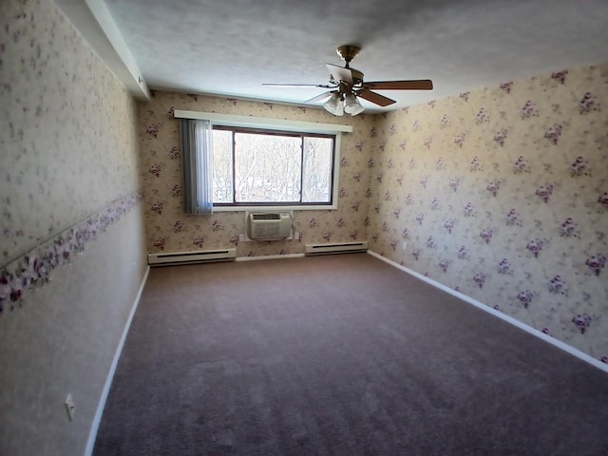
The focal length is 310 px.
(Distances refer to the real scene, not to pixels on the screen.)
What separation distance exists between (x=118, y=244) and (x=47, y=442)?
149 cm

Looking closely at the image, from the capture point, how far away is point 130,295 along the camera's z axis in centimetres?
273

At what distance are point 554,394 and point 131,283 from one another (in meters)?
3.29

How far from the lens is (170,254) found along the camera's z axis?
402cm

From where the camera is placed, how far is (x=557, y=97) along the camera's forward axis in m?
2.46

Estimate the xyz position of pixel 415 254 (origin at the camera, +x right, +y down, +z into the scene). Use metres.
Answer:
(1.46, 0.34, 4.05)

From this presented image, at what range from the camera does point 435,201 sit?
3.70 meters

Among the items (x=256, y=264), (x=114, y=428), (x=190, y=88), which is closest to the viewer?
(x=114, y=428)

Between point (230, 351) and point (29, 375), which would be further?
point (230, 351)

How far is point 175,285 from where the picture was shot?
3.44 meters

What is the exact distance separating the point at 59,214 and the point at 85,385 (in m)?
0.84

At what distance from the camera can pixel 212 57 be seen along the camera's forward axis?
94.2 inches

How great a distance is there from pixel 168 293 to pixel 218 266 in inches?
37.1

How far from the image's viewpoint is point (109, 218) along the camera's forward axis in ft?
6.92

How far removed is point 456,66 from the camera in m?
2.42

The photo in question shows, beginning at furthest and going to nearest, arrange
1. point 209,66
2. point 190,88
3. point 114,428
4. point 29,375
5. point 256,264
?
point 256,264
point 190,88
point 209,66
point 114,428
point 29,375

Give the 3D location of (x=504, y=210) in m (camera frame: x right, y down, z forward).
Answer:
(1.89, -0.17, 2.90)

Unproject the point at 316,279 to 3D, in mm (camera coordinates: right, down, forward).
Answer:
(156, 631, 3768)

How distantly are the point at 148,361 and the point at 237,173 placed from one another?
8.82 ft

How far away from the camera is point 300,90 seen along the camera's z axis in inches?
133

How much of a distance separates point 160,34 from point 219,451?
2.43m

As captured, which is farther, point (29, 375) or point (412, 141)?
point (412, 141)

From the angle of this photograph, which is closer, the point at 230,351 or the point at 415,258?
the point at 230,351
